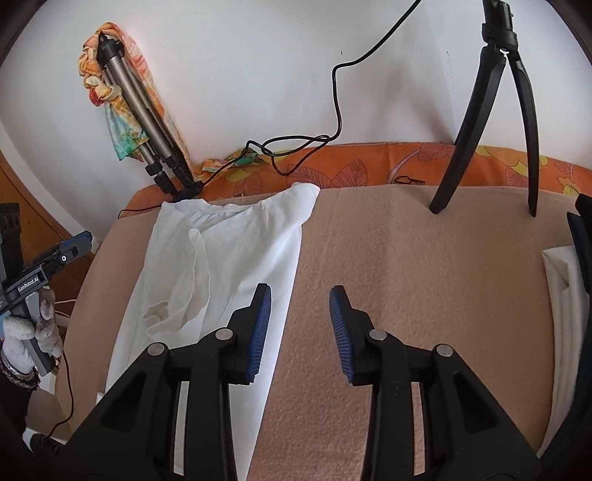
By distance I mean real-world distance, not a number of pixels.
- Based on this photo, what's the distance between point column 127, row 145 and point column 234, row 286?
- Around 284 millimetres
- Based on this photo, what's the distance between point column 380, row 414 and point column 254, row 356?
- Around 44 millimetres
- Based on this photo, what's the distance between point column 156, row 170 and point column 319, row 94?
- Around 279 millimetres
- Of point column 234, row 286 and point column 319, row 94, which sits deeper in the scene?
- Point column 319, row 94
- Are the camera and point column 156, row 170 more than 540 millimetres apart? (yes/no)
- No
